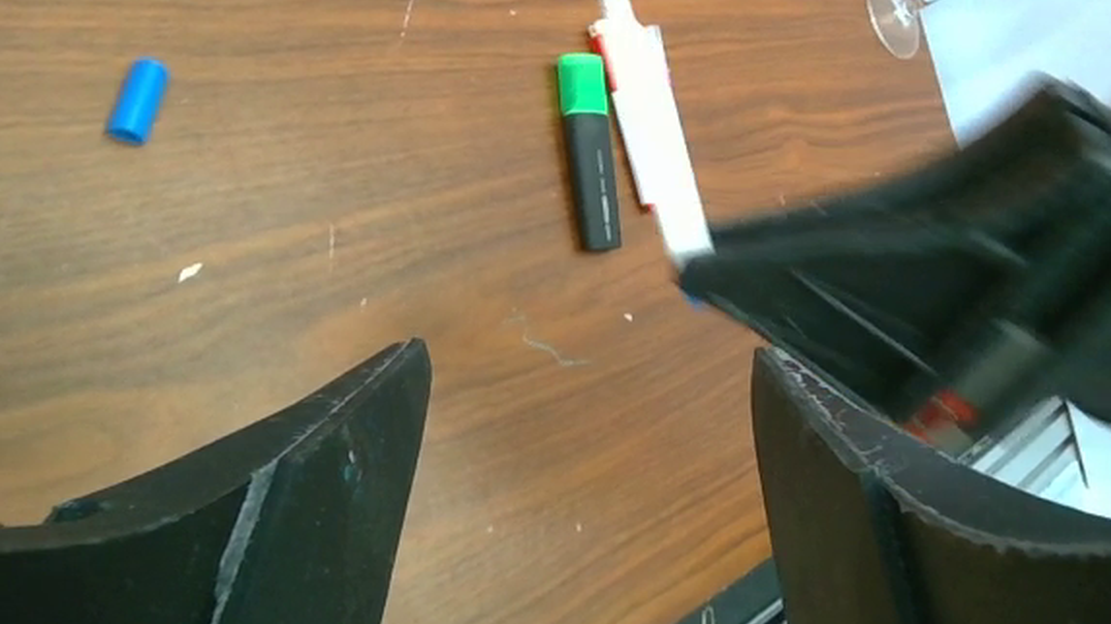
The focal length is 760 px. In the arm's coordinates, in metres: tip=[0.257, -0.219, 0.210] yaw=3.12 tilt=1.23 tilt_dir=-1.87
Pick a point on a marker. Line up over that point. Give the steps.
Marker: at (580, 70)
Spot straight below the gripper: (294, 416)
Gap right in the picture ~ 0.119 m
Gap up in the picture ~ 0.185 m
Picture right, in the arm's axes = (cos(yaw), sin(yaw)) = (cos(3.12), sin(3.12)) = (-1.000, 0.022)
Picture up, in the arm's axes = (-sin(yaw), cos(yaw)) = (-0.022, -1.000)
Move = gap right * picture right + gap up * picture up = 0.119 * (-1.000, 0.022) + 0.185 * (-0.022, -1.000) = (-0.123, -0.182) m
Goal = tip + move = (0.257, -0.219) + (-0.123, -0.182) = (0.134, -0.401) m
Distance to move = sqrt((-0.123)**2 + (-0.182)**2) = 0.220 m
Lined up before moving (within 0.02 m)? 0.220 >= 0.02, so no
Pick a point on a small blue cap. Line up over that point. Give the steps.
Small blue cap: at (132, 119)
Spot straight below the gripper: (294, 416)
Gap right in the picture ~ -0.073 m
Gap up in the picture ~ 0.101 m
Picture right, in the arm's axes = (cos(yaw), sin(yaw)) = (cos(3.12), sin(3.12)) = (-1.000, 0.022)
Picture up, in the arm's axes = (-sin(yaw), cos(yaw)) = (-0.022, -1.000)
Move = gap right * picture right + gap up * picture up = -0.073 * (-1.000, 0.022) + 0.101 * (-0.022, -1.000) = (0.071, -0.103) m
Goal = tip + move = (0.257, -0.219) + (0.071, -0.103) = (0.328, -0.322) m
Distance to move = sqrt(0.071**2 + (-0.103)**2) = 0.125 m
Lined up before moving (within 0.02 m)? 0.125 >= 0.02, so no
